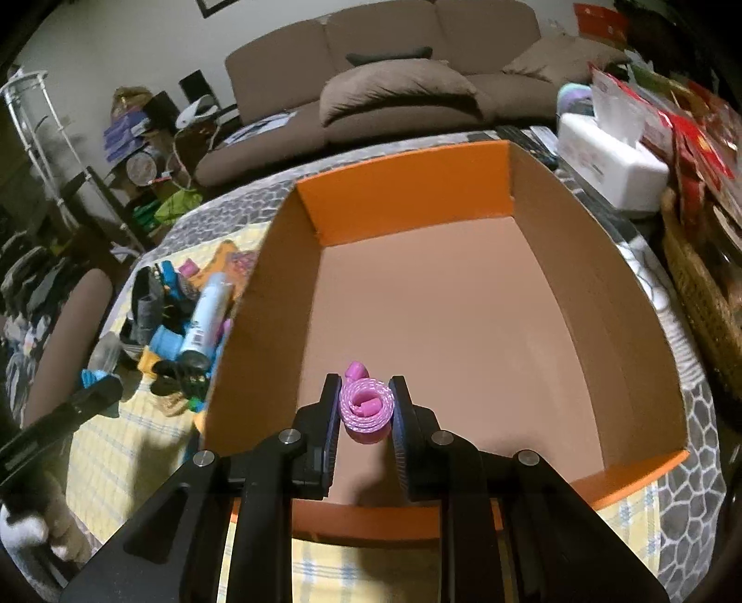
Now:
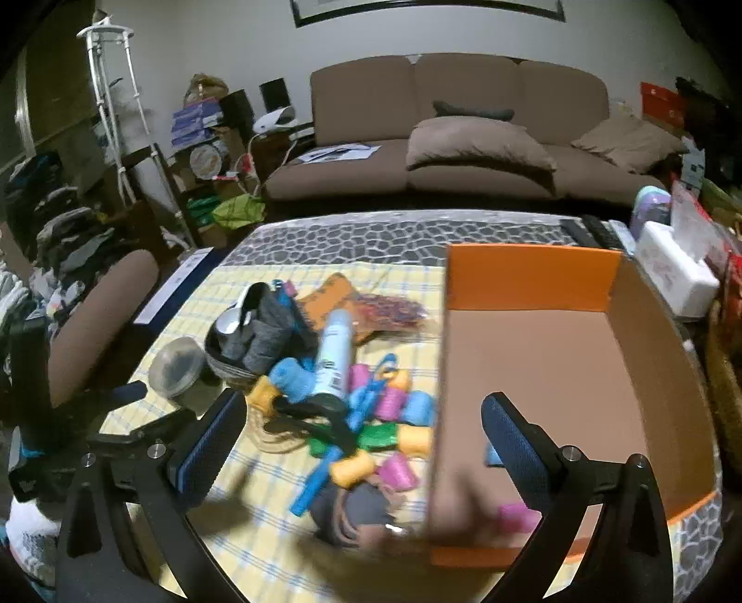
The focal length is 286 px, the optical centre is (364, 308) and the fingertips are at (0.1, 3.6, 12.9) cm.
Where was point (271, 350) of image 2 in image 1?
[148, 323]
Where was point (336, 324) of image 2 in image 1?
[209, 287]
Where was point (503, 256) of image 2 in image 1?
[362, 177]
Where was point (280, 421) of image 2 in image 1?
[161, 383]
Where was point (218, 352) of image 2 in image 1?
[126, 337]
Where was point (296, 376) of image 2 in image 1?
[162, 339]
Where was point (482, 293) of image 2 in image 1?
[351, 222]
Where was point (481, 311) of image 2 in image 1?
[358, 242]
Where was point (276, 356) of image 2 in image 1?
[154, 327]
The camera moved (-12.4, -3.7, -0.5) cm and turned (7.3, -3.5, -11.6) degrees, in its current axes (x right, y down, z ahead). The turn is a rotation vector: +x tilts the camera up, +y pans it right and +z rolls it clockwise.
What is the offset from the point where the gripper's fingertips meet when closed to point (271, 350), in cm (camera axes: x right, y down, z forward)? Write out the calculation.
In image 1: (148, 323)
Lens distortion: too large to triangulate
Depth: about 24.9 cm
Right of the camera: about -8.4 cm
Down from the camera: about 3.8 cm
From the fingertips = (right, down, depth) - fingertips = (-8.4, 3.8, 24.9) - (0.1, 3.6, 12.9) = (-8.5, 0.2, 12.0) cm
If I closed now, would that point be between the fingertips? no
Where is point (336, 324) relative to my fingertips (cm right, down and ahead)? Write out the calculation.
In image 1: (209, 287)
Lens distortion: too large to triangulate
Depth: about 30.9 cm
Right of the camera = (x - centre x) * depth / focal length = (336 - 364) * 30.9 / 286 = -3.0 cm
Down from the camera = (y - centre y) * depth / focal length = (324 - 308) * 30.9 / 286 = 1.7 cm
From the fingertips = (right, down, depth) - fingertips = (-3.0, 1.7, 30.9) - (0.1, 3.6, 12.9) = (-3.1, -1.9, 18.0) cm
If I closed now, would that point be between the fingertips? no
